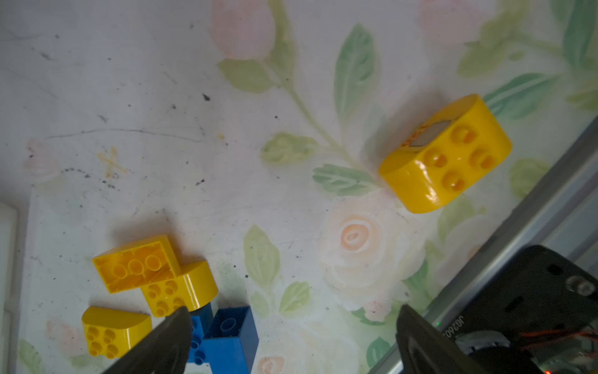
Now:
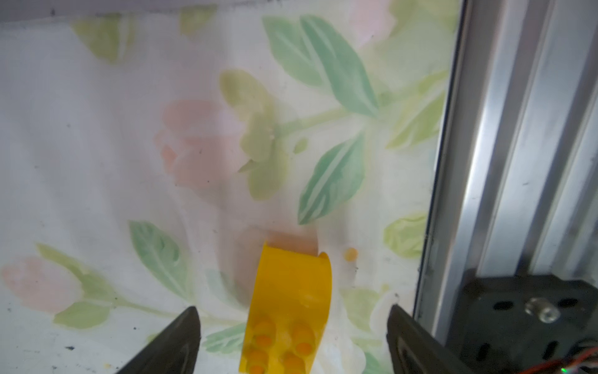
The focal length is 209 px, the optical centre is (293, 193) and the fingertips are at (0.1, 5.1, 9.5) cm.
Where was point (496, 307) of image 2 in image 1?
[549, 267]
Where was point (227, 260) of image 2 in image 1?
[396, 107]
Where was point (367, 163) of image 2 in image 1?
[545, 100]
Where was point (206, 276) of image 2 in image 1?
[371, 110]
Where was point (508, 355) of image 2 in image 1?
[527, 318]
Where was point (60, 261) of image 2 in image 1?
[276, 15]
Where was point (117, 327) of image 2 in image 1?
[264, 106]
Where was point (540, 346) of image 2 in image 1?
[553, 320]
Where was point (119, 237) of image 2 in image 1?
[338, 30]
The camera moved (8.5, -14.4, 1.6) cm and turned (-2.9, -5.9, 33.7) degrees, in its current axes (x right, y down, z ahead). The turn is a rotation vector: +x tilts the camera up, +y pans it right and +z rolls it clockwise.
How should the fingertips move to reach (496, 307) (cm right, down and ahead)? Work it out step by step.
Same point in image 1: (549, 267)
Lens distortion: small
Corrected for the turn = (549, 267) rotated by (2.9, 5.9, -33.7) degrees = (606, 82)
Shift in y = 82 − 307 = -225 px
Pixels from centre = 82 − 193 = -111 px
Depth = (focal length × move down − pixels from centre × move ahead) ÷ shift = (209 × (-14.4) − (-111) × 1.6) ÷ (-225) = (-3009.6 − (-177.6)) ÷ (-225) = -2832 ÷ (-225) = 12.6 cm
Right of the camera ≈ 12.2 cm
Down from the camera ≈ 6.4 cm
From the fingertips = (right, down, depth) − fingertips = (12.2, 6.4, 12.6) − (0.1, 5.1, 9.5) = (12.1, 1.3, 3.1) cm
If I closed now, would that point be between the fingertips? no
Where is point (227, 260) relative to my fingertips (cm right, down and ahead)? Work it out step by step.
Same point in image 1: (396, 107)
Lens distortion: small
Corrected for the turn = (396, 107) rotated by (2.9, 5.9, -33.7) degrees = (352, 38)
Shift in y = 38 − 260 = -222 px
Pixels from centre = 38 − 193 = -155 px
Depth = (focal length × move down − pixels from centre × move ahead) ÷ shift = (209 × (-14.4) − (-155) × 1.6) ÷ (-222) = (-3009.6 − (-248)) ÷ (-222) = -2761.6 ÷ (-222) = 12.4 cm
Right of the camera ≈ -3.9 cm
Down from the camera ≈ 3.7 cm
From the fingertips = (right, down, depth) − fingertips = (-3.9, 3.7, 12.4) − (0.1, 5.1, 9.5) = (-4.0, -1.4, 2.9) cm
If I closed now, would that point be between the fingertips? no
